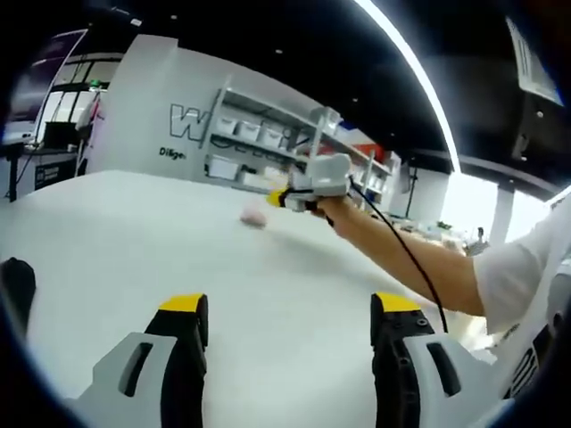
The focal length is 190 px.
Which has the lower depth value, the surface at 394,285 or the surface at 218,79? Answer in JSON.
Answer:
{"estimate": "surface at 394,285"}
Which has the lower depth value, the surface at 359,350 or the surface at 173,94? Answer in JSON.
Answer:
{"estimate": "surface at 359,350"}
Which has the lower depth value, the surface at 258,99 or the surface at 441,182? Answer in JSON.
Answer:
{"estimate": "surface at 258,99"}
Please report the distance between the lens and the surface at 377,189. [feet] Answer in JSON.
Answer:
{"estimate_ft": 14.3}
